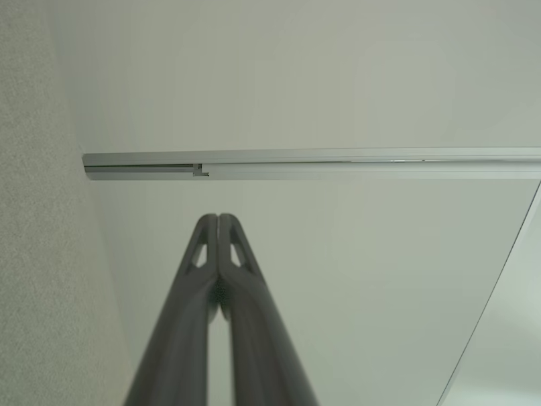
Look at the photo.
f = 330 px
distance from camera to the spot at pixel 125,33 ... 0.437 m
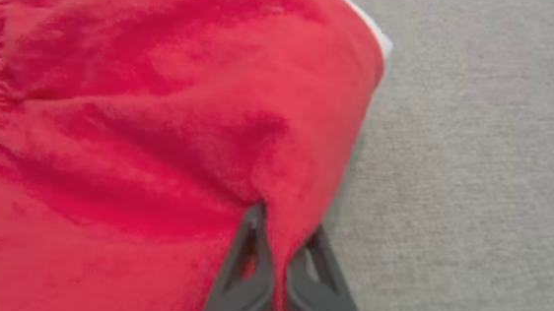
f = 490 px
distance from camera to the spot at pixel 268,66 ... 0.129 m
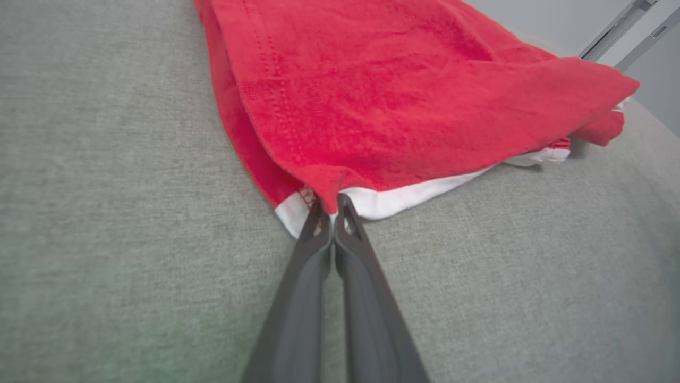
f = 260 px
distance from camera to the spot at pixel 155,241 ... 0.085 m
